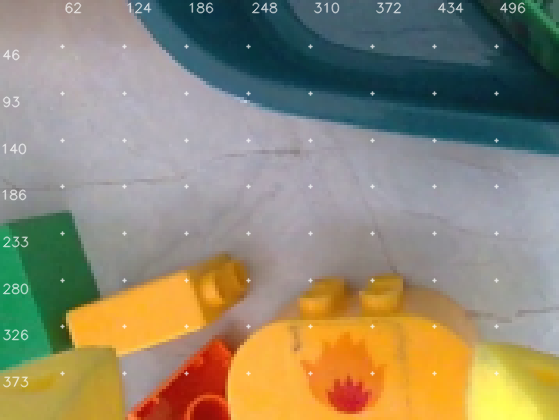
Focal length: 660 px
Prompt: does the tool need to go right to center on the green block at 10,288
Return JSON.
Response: {"value": false}

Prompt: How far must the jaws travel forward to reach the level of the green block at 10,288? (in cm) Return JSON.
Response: {"value_cm": 7.5}

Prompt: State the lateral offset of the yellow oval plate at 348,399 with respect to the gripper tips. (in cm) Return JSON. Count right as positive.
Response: {"right_cm": 1.4}

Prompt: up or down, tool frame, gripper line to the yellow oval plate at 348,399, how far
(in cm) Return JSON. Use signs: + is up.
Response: {"up_cm": -5.4}

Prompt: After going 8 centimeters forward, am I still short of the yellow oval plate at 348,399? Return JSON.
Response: {"value": false}

